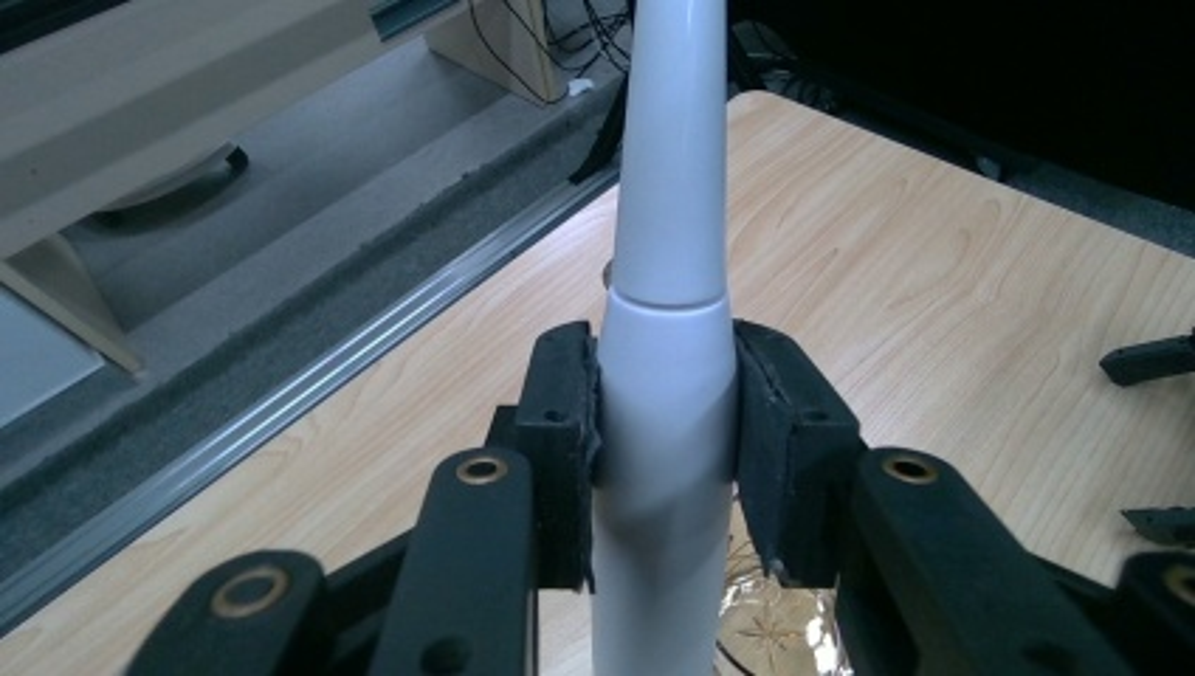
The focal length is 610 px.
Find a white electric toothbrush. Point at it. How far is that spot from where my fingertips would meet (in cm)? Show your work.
Where the fingertips would meet: at (650, 378), depth ≈ 11.4 cm
White electric toothbrush: at (666, 345), depth ≈ 8.6 cm
Ahead = object depth - fingertip depth = 8.6 - 11.4 = -2.8 cm
Right of the fingertips ≈ 0.0 cm
Down from the fingertips ≈ -0.7 cm
Straight-line distance = sqrt(ahead^2 + right^2 + down^2) = sqrt((-2.8)^2 + 0.0^2 + (-0.7)^2) = 2.9 cm
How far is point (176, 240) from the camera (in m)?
1.501
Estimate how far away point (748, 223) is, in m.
0.475
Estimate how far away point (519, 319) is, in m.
0.446
